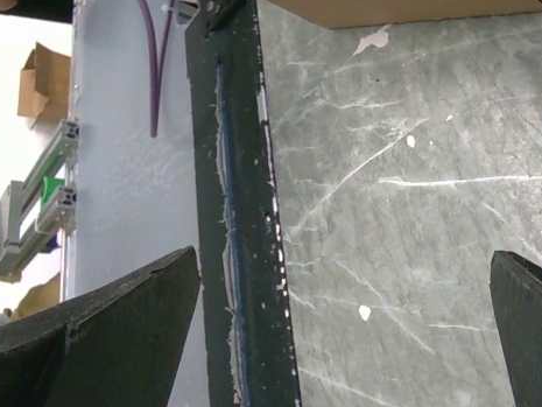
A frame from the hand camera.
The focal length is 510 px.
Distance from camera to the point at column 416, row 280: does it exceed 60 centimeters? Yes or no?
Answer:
No
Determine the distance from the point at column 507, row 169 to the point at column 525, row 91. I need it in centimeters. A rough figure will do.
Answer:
Approximately 4 centimeters
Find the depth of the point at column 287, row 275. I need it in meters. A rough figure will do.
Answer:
Approximately 0.37 meters
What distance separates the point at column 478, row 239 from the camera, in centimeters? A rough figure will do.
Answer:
Approximately 24 centimeters
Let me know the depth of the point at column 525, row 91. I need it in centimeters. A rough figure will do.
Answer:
Approximately 23 centimeters
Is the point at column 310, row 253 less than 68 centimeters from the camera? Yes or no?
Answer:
Yes
